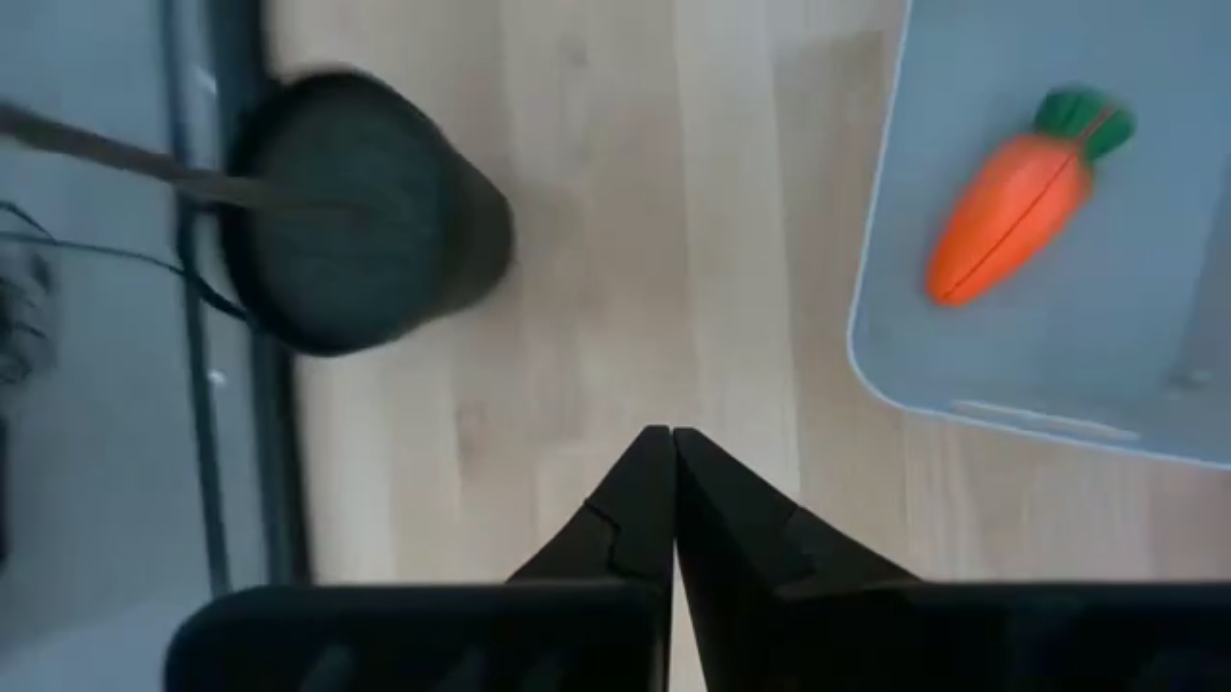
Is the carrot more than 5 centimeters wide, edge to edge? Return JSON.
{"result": false}
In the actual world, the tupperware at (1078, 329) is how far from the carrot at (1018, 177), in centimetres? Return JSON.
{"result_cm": 7.4}
